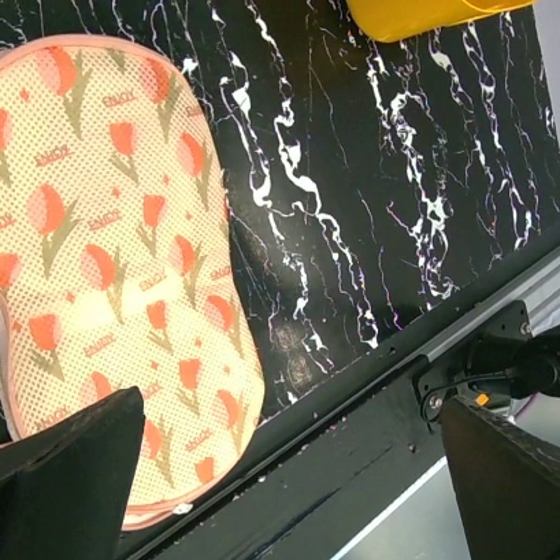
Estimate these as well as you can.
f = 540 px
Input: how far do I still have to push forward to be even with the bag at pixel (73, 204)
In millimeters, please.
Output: 197 mm.
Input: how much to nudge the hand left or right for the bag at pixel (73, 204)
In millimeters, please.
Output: Left 144 mm.
